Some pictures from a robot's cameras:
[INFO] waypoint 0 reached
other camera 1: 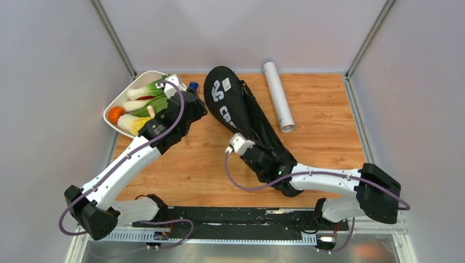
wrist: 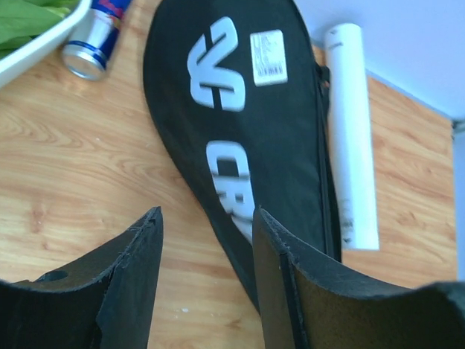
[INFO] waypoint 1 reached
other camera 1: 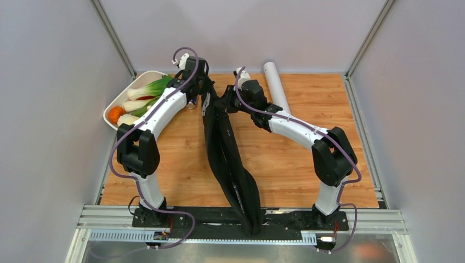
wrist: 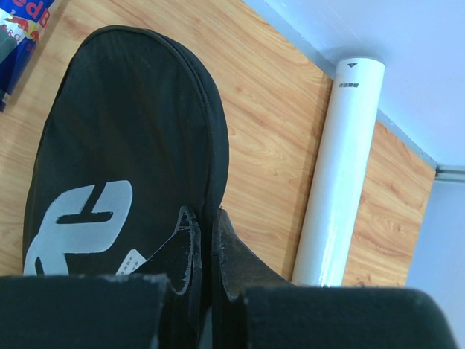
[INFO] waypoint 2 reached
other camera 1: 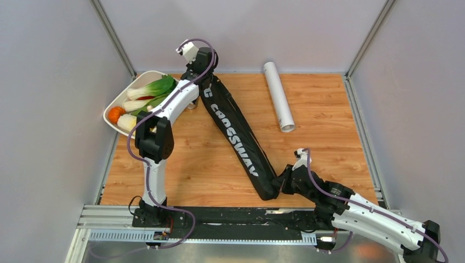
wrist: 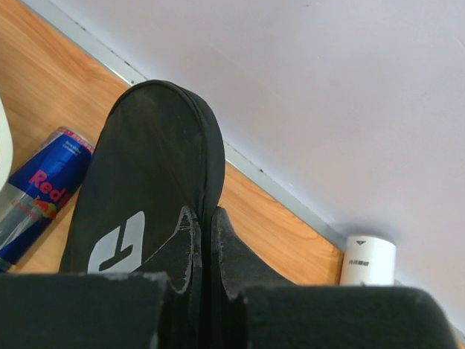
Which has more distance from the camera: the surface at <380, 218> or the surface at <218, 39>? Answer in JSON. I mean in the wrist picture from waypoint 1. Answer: {"result": "surface at <380, 218>"}
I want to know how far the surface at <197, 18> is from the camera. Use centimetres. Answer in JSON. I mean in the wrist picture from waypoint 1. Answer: {"result_cm": 35.0}
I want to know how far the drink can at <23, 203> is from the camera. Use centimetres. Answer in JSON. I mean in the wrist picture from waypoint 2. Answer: {"result_cm": 24.4}
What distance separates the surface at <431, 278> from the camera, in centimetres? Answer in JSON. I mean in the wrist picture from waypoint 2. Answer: {"result_cm": 50.8}
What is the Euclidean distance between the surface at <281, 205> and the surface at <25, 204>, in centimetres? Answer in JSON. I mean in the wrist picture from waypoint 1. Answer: {"result_cm": 31.1}
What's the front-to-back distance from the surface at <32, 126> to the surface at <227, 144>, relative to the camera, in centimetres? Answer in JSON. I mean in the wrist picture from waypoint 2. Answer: {"result_cm": 13.6}
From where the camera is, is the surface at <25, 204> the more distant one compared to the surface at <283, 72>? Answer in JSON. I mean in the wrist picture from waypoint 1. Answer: {"result": false}
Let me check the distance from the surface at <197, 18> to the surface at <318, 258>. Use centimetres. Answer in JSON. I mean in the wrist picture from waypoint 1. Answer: {"result_cm": 33.3}
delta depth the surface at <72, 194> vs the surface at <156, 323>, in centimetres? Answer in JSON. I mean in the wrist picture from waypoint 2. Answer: {"result_cm": 24.9}
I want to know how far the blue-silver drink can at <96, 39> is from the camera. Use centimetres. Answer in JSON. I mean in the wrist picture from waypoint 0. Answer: {"result_cm": 36.5}
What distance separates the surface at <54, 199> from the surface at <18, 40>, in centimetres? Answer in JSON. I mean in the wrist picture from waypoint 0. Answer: {"result_cm": 17.6}
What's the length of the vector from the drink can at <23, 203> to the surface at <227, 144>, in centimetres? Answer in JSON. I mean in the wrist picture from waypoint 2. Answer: {"result_cm": 26.2}
